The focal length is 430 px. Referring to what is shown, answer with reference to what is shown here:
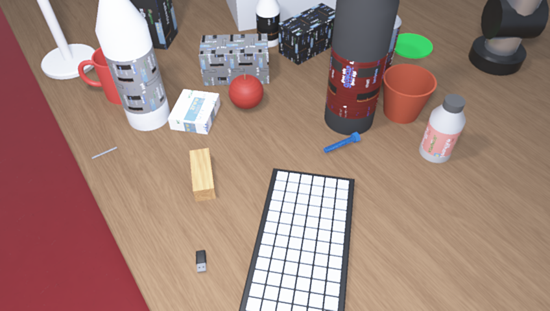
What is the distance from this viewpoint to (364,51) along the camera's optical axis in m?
0.618

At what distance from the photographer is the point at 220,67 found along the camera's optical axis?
81.2cm

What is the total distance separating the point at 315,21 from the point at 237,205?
1.408ft

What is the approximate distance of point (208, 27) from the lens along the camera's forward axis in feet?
3.225

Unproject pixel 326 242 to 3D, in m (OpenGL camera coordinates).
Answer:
(0.072, -0.121, -0.593)

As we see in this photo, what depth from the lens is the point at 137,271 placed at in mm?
582

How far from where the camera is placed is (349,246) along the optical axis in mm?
591

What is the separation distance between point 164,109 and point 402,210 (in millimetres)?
437

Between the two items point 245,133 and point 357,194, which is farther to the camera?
point 245,133

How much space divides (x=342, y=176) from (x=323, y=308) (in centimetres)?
22.6

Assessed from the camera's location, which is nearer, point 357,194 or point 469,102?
point 357,194

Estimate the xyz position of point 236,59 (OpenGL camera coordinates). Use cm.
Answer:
(-7.2, 18.0, -79.9)

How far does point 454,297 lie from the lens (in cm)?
55.4

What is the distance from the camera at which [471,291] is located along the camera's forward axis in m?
0.559

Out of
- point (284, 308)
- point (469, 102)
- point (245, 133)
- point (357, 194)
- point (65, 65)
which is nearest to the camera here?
point (284, 308)

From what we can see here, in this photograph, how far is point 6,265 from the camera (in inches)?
55.21

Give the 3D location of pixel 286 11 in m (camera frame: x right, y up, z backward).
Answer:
(0.027, 0.326, -0.970)

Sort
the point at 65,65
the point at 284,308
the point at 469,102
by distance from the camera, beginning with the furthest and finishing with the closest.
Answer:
1. the point at 65,65
2. the point at 469,102
3. the point at 284,308

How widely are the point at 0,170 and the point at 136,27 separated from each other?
4.535 ft

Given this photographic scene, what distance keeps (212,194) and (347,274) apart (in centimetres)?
23.2

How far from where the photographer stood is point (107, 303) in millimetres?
1315

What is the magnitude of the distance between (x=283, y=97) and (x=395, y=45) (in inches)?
9.04
